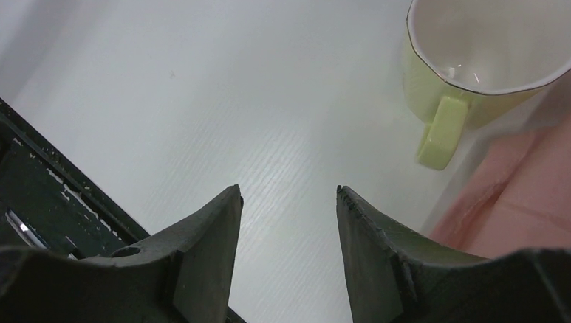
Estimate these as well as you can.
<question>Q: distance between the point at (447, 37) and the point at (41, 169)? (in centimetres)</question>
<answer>I get 43 centimetres.</answer>
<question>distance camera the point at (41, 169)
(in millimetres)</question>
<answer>The depth is 362 millimetres.</answer>
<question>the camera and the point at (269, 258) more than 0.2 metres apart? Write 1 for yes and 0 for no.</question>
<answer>1</answer>
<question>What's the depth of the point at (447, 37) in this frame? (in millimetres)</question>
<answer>That's 240 millimetres.</answer>
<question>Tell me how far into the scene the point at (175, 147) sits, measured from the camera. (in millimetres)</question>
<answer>I'd say 323 millimetres.</answer>
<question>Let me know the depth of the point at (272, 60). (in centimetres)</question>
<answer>About 31 centimetres from the camera.</answer>
